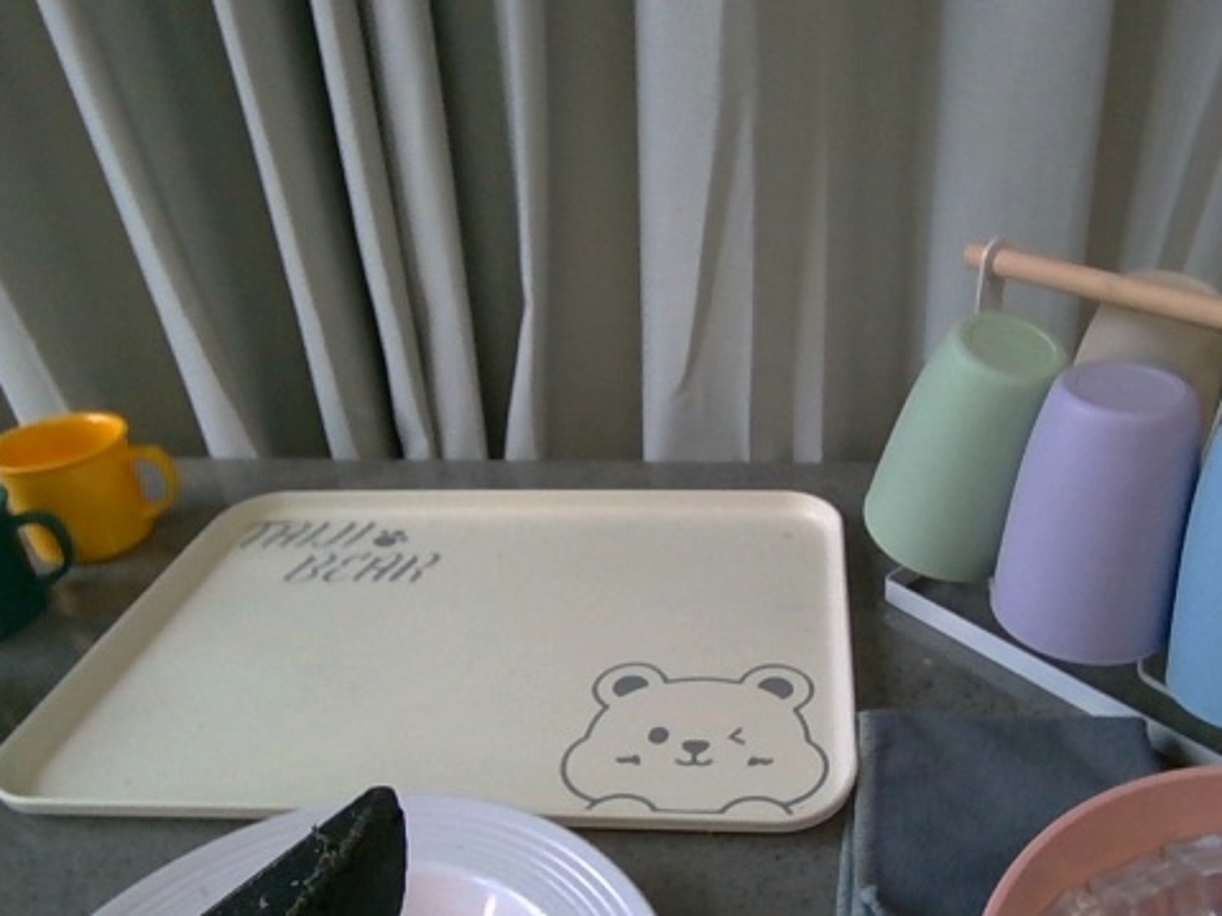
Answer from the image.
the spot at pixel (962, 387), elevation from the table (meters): 0.147
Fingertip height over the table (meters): 0.235
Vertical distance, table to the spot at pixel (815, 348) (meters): 0.082
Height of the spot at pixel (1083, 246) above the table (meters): 0.151
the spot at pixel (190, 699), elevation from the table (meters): 0.000
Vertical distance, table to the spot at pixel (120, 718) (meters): 0.000
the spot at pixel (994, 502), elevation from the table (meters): 0.098
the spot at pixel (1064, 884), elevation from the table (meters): 0.078
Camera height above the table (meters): 0.309
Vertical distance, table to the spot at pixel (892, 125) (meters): 0.210
